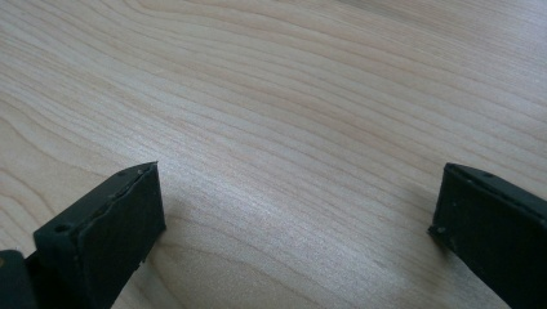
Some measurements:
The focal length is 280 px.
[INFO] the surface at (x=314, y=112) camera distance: 0.13 m.
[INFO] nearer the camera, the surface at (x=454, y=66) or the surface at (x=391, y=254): The surface at (x=391, y=254).
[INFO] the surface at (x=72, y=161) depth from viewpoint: 0.11 m.
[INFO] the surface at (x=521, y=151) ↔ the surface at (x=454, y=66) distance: 0.05 m.
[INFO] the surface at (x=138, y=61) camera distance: 0.14 m.
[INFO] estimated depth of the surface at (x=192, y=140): 0.12 m.
